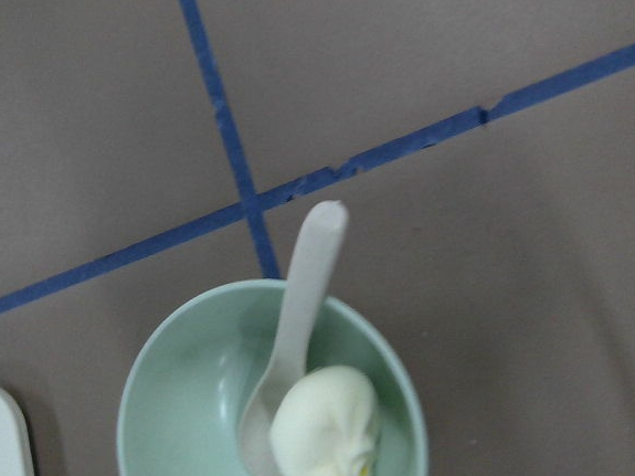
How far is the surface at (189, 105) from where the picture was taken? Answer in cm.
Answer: 29.4 cm
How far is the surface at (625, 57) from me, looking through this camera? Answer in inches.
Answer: 9.2 in
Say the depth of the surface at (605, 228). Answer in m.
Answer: 0.232 m
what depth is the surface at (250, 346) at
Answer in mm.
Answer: 254 mm
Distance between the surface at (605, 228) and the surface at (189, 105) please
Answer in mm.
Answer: 225 mm
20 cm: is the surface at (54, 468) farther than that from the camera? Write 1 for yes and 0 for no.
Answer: 1
